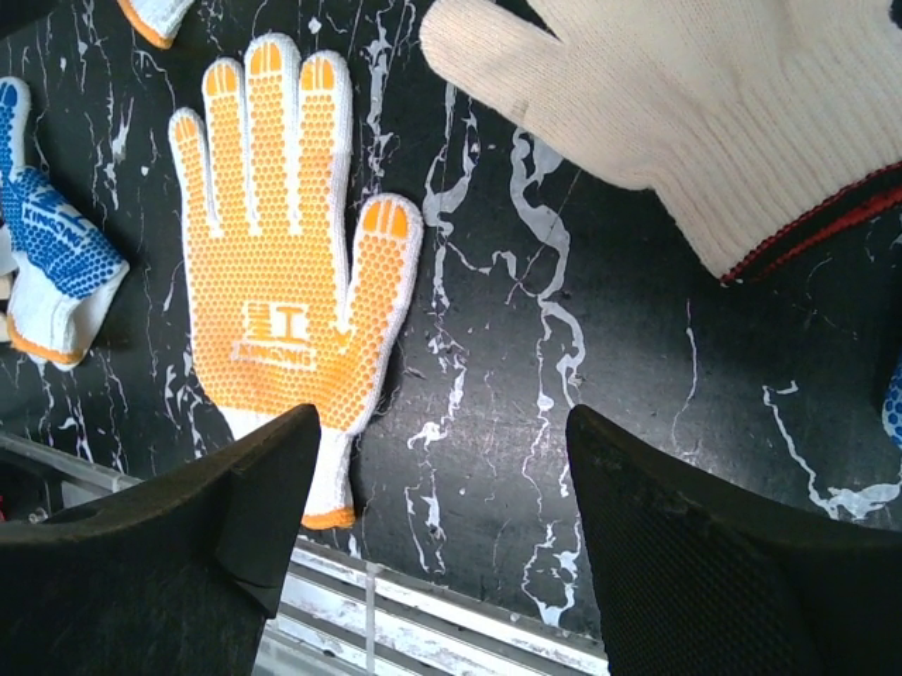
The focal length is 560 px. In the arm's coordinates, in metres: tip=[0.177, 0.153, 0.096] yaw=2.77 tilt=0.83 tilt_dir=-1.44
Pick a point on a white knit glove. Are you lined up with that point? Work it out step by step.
White knit glove: pixel (747, 109)
Where the gripper would land if lowered straight down: (544, 363)
Offset right in the picture ≈ 0.066 m
Offset up in the picture ≈ 0.089 m
Picture right, in the arm's axes = (cos(yaw), sin(yaw)) = (cos(2.77), sin(2.77)) = (-0.932, 0.363)
Picture up, in the arm's axes = (-sin(yaw), cos(yaw)) = (-0.363, -0.932)
Move = offset right × picture right + offset up × picture up = 0.066 × (-0.932, 0.363) + 0.089 × (-0.363, -0.932) = (-0.094, -0.059) m
New position = tip + move = (0.177, 0.153) + (-0.094, -0.059) = (0.083, 0.094) m
Length of the move = √((-0.094)² + (-0.059)²) = 0.111 m
Lined up (within 0.02 m)? 0.111 ≥ 0.02, so no
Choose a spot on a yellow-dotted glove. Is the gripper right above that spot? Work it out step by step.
Yellow-dotted glove: pixel (289, 334)
Where the gripper would land if lowered straight down: (544, 363)
Offset right in the picture ≈ -0.126 m
Offset up in the picture ≈ 0.004 m
Picture right, in the arm's axes = (cos(yaw), sin(yaw)) = (cos(2.77), sin(2.77)) = (-0.932, 0.363)
Picture up, in the arm's axes = (-sin(yaw), cos(yaw)) = (-0.363, -0.932)
Move = offset right × picture right + offset up × picture up = -0.126 × (-0.932, 0.363) + 0.004 × (-0.363, -0.932) = (0.116, -0.049) m
New position = tip + move = (0.177, 0.153) + (0.116, -0.049) = (0.293, 0.104) m
Length of the move = √(0.116² + (-0.049)²) = 0.126 m
Lined up (within 0.02 m)? 0.126 ≥ 0.02, so no
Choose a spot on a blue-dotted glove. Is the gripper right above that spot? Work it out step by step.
Blue-dotted glove: pixel (71, 275)
Where the gripper would land if lowered straight down: (544, 363)
Offset right in the picture ≈ -0.276 m
Offset up in the picture ≈ 0.030 m
Picture right, in the arm's axes = (cos(yaw), sin(yaw)) = (cos(2.77), sin(2.77)) = (-0.932, 0.363)
Picture up, in the arm's axes = (-sin(yaw), cos(yaw)) = (-0.363, -0.932)
Move = offset right × picture right + offset up × picture up = -0.276 × (-0.932, 0.363) + 0.030 × (-0.363, -0.932) = (0.246, -0.128) m
New position = tip + move = (0.177, 0.153) + (0.246, -0.128) = (0.423, 0.025) m
Length of the move = √(0.246² + (-0.128)²) = 0.277 m
Lined up (within 0.02 m)? 0.277 ≥ 0.02, so no
